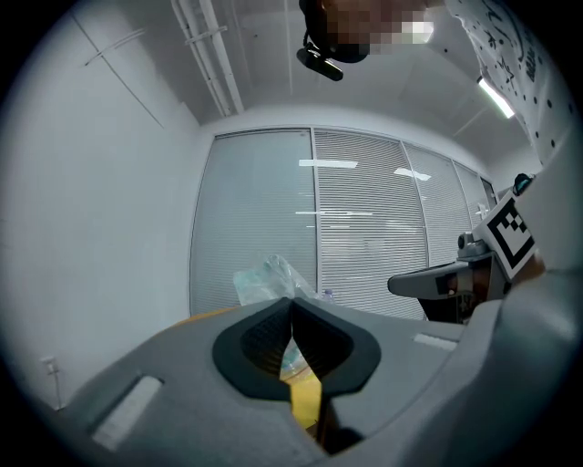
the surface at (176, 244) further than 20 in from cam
Yep
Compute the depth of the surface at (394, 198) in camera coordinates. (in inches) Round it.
45 in
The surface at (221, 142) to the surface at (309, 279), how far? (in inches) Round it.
65 in
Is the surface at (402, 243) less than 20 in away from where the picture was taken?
Nope
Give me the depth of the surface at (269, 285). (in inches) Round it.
4 in
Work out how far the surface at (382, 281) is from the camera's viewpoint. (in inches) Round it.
39 in
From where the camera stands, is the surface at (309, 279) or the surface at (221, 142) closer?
The surface at (309, 279)
